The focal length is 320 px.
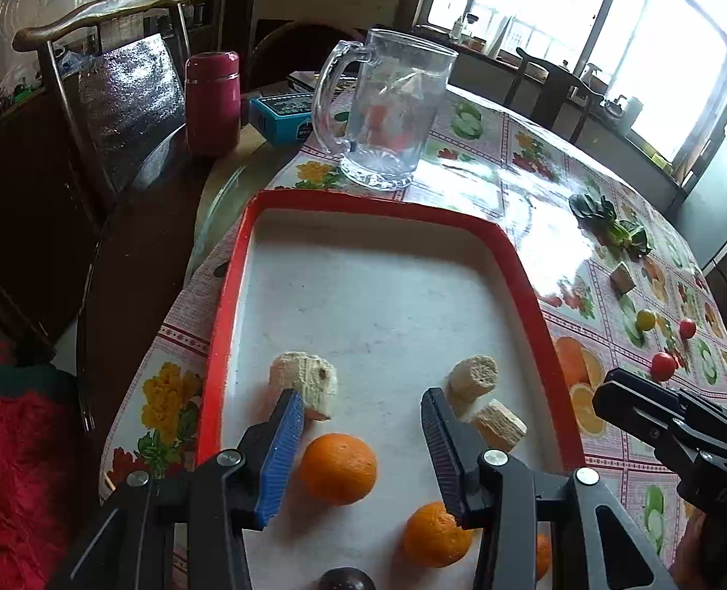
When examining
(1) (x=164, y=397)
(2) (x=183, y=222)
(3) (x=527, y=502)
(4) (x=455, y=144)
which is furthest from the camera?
(4) (x=455, y=144)

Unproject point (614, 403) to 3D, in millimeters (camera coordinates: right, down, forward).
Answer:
(121, 50, 112)

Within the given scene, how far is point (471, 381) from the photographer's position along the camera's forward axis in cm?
16.6

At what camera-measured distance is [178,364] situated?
16.3cm

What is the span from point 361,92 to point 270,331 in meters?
0.21

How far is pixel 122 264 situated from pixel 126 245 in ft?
0.08

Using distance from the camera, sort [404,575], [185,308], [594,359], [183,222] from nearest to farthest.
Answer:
1. [404,575]
2. [185,308]
3. [594,359]
4. [183,222]

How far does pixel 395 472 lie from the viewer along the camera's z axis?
15.0 cm

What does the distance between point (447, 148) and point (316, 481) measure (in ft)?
1.31

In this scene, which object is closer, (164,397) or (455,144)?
(164,397)

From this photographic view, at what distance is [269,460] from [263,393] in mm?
93

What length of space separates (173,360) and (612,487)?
1.069ft

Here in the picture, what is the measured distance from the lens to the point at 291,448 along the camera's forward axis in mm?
95

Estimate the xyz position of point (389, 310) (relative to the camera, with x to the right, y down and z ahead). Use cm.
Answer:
(1.7, 1.0, 21.4)

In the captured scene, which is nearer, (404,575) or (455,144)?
(404,575)

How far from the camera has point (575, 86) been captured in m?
1.00

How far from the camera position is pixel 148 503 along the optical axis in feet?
0.17

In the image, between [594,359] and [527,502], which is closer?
[527,502]

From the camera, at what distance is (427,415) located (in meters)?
0.11

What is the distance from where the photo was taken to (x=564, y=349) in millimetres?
230

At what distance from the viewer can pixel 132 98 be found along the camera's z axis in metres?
0.37

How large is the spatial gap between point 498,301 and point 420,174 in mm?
180

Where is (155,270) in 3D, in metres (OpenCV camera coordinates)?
(-0.176, -0.023, 0.230)
